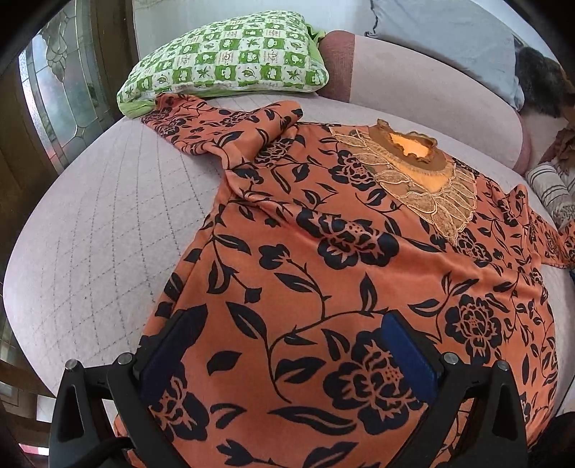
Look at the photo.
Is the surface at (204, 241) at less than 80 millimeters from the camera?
no

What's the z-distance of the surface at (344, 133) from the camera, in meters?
0.302 meters

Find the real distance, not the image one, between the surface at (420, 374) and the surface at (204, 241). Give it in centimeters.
17.1 centimeters

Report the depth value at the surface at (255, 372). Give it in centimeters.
11.8 centimeters

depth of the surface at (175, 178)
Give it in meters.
0.238 meters

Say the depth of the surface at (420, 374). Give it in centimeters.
6.4 centimeters

